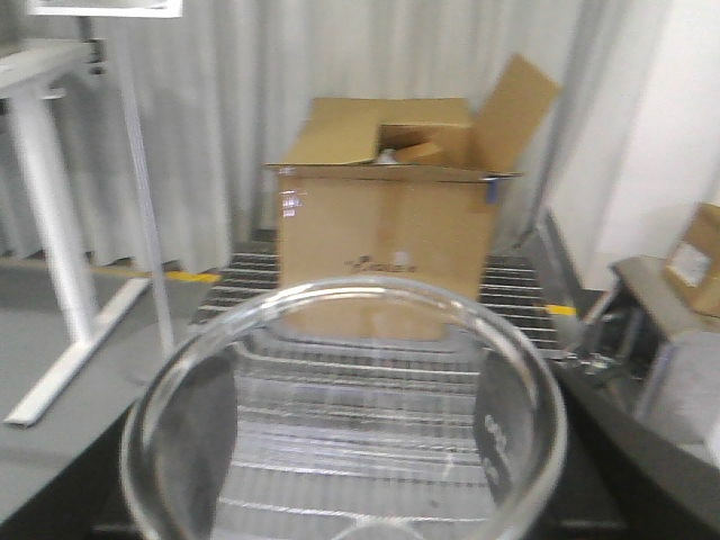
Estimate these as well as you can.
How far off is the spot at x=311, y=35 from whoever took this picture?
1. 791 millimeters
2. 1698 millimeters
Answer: 2. 1698 millimeters
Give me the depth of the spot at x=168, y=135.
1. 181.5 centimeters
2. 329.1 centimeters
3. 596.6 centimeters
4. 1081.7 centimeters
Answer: 1. 181.5 centimeters
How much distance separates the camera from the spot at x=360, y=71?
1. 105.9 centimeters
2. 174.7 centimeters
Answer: 2. 174.7 centimeters
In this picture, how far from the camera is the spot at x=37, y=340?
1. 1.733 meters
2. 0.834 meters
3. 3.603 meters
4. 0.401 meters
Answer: 1. 1.733 meters
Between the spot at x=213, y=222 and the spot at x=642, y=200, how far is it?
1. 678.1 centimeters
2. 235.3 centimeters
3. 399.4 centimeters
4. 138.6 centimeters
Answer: 4. 138.6 centimeters
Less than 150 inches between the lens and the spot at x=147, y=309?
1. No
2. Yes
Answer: 2. Yes
